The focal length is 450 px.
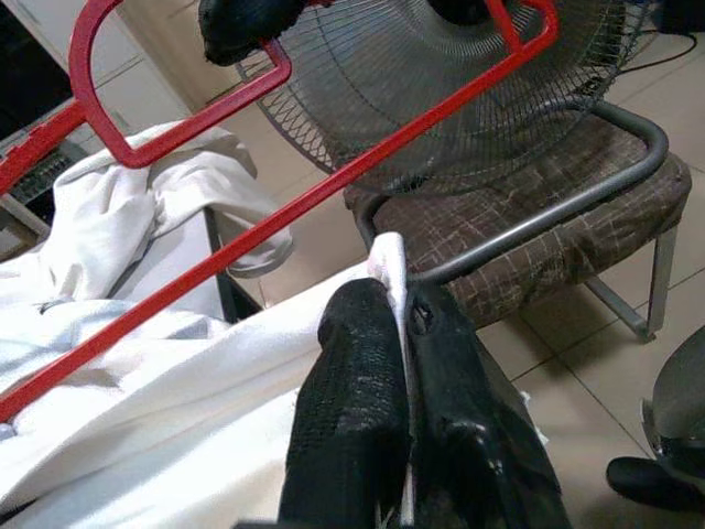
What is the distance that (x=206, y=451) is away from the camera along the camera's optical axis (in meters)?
0.113

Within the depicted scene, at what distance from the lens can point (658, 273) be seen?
0.730 metres

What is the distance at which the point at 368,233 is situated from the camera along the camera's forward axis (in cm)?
69.1

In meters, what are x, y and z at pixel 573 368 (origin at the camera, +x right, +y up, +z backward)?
(0.433, -0.194, -0.850)

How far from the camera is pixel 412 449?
0.208 feet

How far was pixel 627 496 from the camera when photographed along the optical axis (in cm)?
68.2

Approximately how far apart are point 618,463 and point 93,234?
2.598 feet

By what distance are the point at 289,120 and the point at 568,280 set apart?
1.410 ft

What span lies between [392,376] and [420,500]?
0.018 meters

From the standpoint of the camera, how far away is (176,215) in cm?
37.7

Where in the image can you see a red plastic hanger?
[275,224]

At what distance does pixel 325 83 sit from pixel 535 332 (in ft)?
2.320

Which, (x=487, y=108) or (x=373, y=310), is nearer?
(x=373, y=310)

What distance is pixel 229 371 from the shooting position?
0.352ft

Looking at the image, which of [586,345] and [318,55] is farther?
[586,345]

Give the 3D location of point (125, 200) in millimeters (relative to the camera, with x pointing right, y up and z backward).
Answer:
(-181, 55, -359)

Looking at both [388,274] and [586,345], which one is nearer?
[388,274]

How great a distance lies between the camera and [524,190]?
2.100ft
